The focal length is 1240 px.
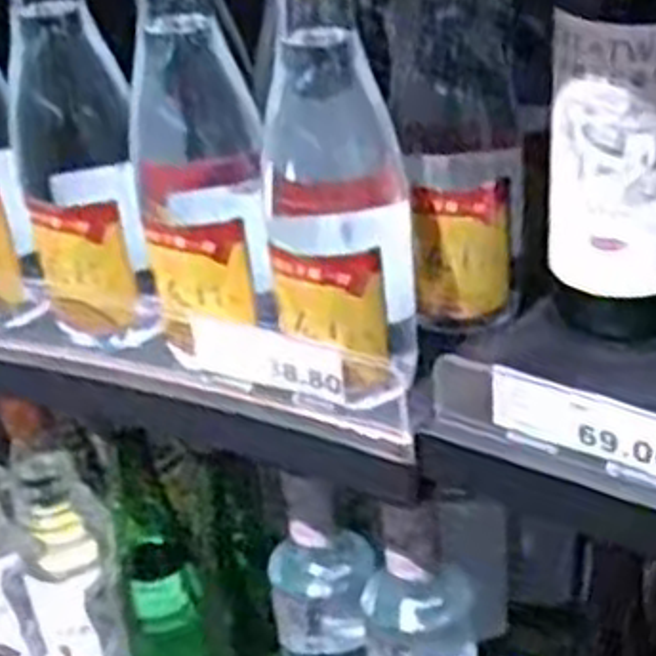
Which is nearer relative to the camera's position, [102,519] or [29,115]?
[29,115]

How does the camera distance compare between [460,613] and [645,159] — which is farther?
[460,613]

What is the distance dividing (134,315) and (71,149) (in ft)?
0.317

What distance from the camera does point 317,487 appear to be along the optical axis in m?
0.740

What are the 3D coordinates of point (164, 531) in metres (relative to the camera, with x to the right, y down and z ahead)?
(-0.112, 0.140, 0.854)

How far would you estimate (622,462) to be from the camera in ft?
1.767

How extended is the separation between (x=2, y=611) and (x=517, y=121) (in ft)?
1.721

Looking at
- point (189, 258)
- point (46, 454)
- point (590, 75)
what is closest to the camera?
point (590, 75)

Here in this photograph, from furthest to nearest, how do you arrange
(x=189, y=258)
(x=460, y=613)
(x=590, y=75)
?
1. (x=460, y=613)
2. (x=189, y=258)
3. (x=590, y=75)

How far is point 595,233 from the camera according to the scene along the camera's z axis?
2.019 ft

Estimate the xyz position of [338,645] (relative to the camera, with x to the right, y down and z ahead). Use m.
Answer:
(0.006, 0.200, 0.768)

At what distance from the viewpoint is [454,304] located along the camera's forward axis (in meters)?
0.692

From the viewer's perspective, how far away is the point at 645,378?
2.115ft

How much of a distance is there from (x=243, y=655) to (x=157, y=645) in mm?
67

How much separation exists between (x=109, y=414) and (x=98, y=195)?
18.8cm

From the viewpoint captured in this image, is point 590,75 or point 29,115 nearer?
point 590,75

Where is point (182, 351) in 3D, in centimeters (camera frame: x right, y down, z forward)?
(-7.9, 1.4, 68.3)

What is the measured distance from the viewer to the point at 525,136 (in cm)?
66.3

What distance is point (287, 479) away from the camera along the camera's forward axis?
0.748 m

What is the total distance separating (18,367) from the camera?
0.795 m

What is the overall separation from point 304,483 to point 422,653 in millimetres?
126

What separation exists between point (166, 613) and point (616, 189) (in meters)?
0.447

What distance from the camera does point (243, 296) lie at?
658 mm
